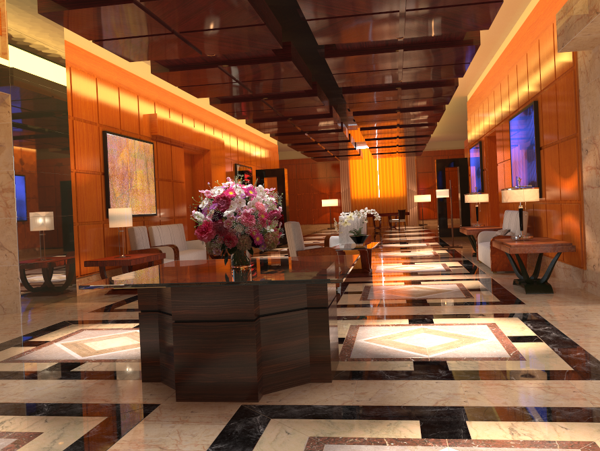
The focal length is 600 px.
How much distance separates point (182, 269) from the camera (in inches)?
171

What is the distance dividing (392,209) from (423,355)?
26.5 m

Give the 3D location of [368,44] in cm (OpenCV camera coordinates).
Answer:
(94, -252, 824)

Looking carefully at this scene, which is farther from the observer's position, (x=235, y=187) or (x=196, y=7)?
(x=196, y=7)

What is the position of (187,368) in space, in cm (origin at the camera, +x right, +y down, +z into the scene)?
(-69, 87, 366)

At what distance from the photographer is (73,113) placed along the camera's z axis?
8984mm

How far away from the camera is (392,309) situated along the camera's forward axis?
655 cm

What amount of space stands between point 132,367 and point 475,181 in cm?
1291

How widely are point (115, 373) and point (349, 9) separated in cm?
441

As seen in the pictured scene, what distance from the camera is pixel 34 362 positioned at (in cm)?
486

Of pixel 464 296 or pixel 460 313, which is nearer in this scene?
pixel 460 313

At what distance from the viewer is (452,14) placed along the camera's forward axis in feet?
22.3

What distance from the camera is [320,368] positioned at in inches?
155

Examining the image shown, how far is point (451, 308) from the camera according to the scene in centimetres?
643

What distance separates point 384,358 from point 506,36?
28.3 ft

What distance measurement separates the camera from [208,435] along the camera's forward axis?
3099mm

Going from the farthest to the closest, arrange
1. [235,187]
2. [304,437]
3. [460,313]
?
[460,313], [235,187], [304,437]

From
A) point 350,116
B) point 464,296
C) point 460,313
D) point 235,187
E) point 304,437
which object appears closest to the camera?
point 304,437

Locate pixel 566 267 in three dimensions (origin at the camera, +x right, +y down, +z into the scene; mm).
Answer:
(3545, 554, 7963)

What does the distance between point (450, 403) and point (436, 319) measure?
250cm

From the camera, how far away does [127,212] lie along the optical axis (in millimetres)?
8793

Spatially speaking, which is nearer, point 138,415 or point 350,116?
point 138,415

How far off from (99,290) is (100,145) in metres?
2.39
